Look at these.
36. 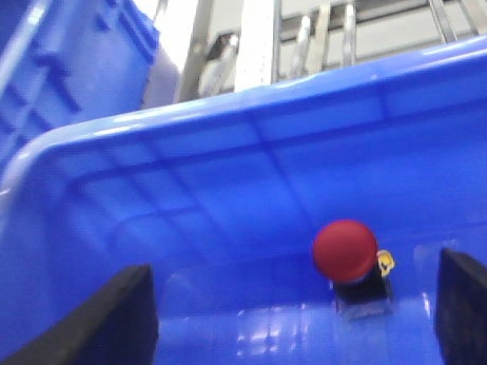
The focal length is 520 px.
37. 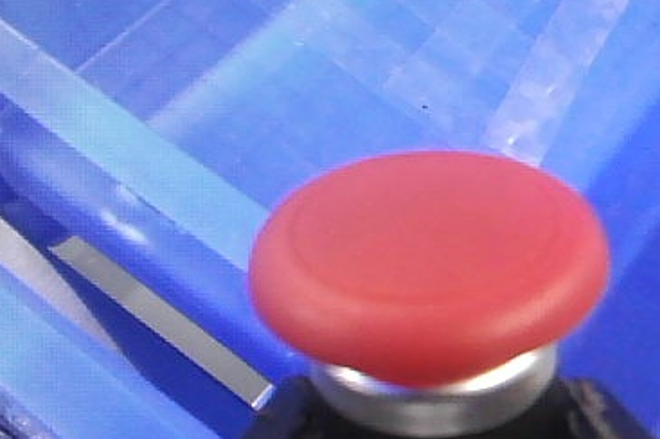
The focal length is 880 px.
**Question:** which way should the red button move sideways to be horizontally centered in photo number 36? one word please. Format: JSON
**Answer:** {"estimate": "left"}

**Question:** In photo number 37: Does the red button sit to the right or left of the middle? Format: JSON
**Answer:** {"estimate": "right"}

